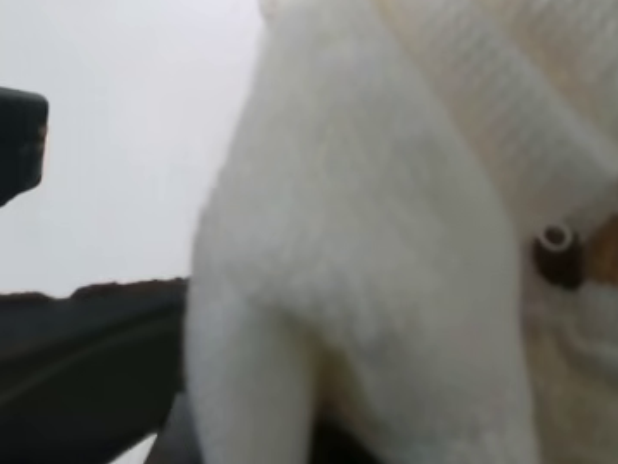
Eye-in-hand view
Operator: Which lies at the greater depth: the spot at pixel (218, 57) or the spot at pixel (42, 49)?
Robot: the spot at pixel (42, 49)
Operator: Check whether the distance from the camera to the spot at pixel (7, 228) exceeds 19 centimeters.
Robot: yes
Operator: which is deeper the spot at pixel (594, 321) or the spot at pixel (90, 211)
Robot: the spot at pixel (90, 211)
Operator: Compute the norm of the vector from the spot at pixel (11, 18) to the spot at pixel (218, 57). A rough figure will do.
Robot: 10 centimeters
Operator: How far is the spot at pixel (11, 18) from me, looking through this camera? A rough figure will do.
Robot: 29 centimeters
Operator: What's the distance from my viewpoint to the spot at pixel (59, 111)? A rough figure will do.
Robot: 28 centimeters
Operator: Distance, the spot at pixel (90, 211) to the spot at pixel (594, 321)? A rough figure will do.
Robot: 18 centimeters
